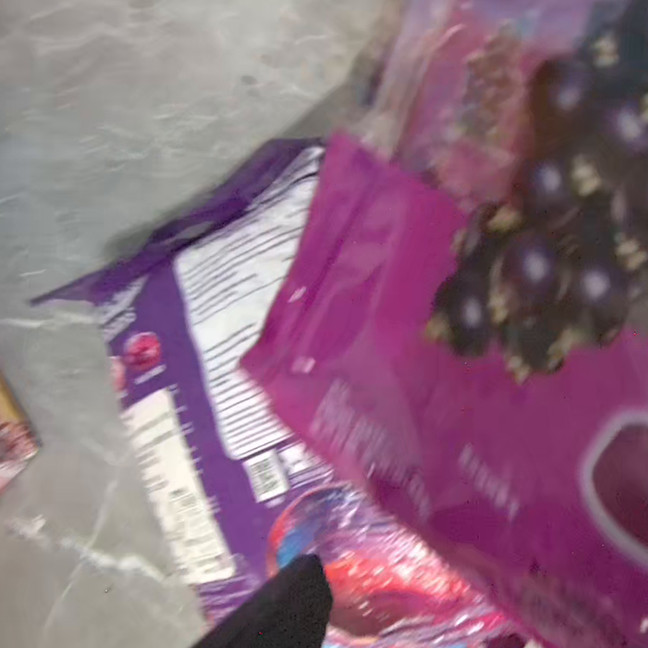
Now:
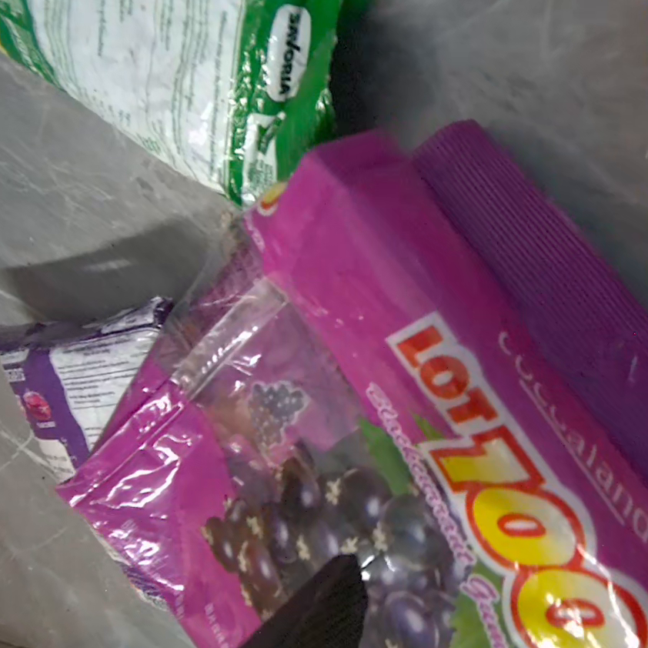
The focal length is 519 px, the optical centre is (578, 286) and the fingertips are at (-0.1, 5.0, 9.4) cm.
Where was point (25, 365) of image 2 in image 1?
[138, 299]
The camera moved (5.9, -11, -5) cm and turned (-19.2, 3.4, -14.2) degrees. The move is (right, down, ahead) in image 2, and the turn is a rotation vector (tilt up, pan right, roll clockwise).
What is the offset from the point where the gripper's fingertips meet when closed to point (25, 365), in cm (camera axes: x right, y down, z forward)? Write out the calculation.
Match in image 1: (138, 299)
Lens distortion: small
Without the rotation = (138, 299) rotated by (19.2, -3.4, 14.2) degrees = (73, -16)
Shift in y = -16 - 365 = -381 px
Pixels from centre = -16 - 286 = -302 px
Depth = (focal length * move down - pixels from centre * move ahead) / shift = (519 * (-11) - (-302) * (-5)) / (-381) = (-5709 - 1510) / (-381) = -7219 / (-381) = 18.9 cm
Right of the camera ~ -20.2 cm
Down from the camera ~ 2.7 cm
From the fingertips = (right, down, depth) - fingertips = (-20.2, 2.7, 18.9) - (-0.1, 5.0, 9.4) = (-20.1, -2.3, 9.5) cm
Would closing now pinch that exact spot? no
